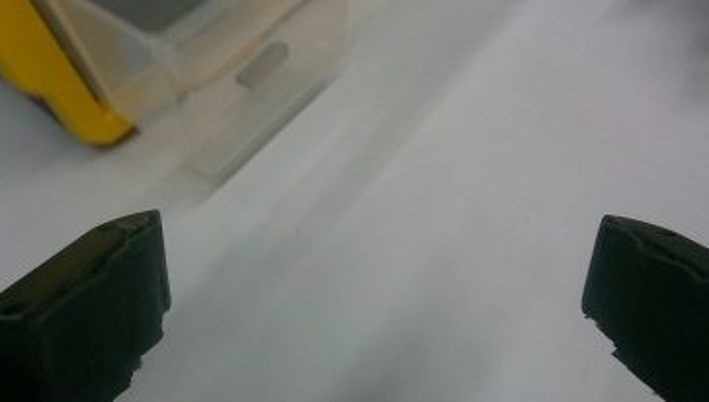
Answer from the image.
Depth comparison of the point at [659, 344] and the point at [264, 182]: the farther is the point at [264, 182].
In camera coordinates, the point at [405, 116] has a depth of 260 millimeters.
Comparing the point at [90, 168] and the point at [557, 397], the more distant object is the point at [90, 168].
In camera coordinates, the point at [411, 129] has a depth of 254 millimeters.
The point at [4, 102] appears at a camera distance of 261 millimeters.
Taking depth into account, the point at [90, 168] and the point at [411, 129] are 186 millimeters apart.
